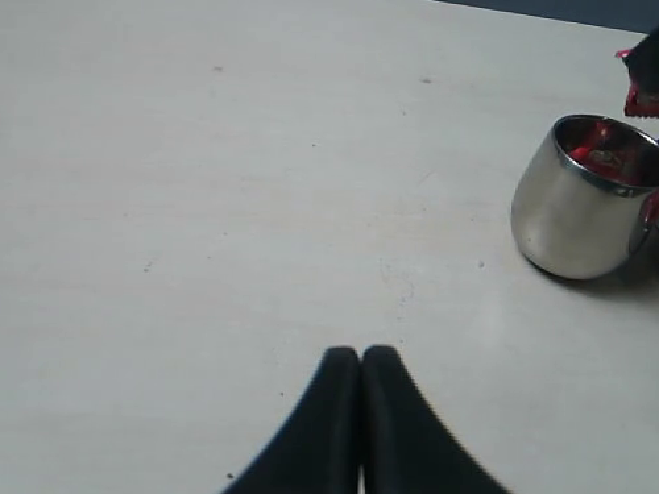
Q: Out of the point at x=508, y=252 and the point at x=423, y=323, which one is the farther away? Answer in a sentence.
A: The point at x=508, y=252 lies farther out.
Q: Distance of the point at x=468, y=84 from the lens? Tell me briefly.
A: Estimated at 571 millimeters.
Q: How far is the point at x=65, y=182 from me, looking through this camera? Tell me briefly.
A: Roughly 386 millimeters from the viewpoint.
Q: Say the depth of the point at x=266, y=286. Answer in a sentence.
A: The depth is 351 millimeters.
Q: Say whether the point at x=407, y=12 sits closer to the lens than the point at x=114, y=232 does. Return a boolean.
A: False
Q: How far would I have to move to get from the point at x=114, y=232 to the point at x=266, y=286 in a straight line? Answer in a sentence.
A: It's about 91 millimeters.
